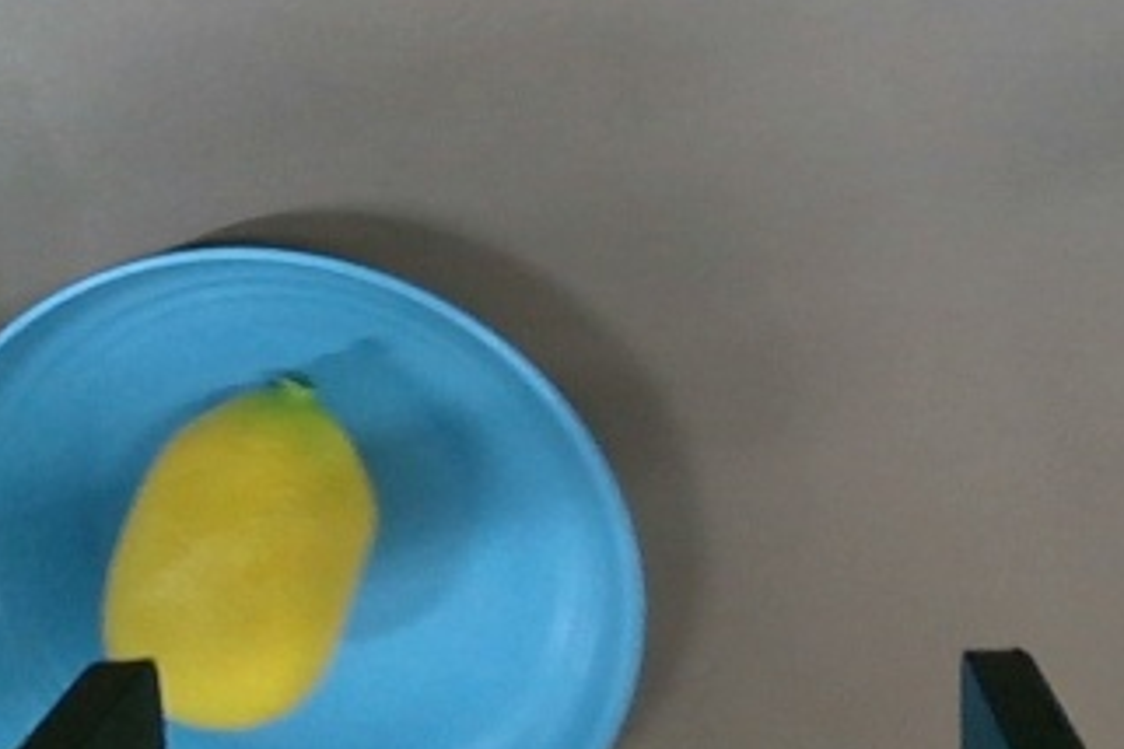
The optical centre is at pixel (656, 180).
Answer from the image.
<question>Taking the camera as the origin, where is the lemon? Express it as x, y, z in centimeters along x forward, y right, z down.</question>
<answer>(31.2, -9.5, 8.2)</answer>
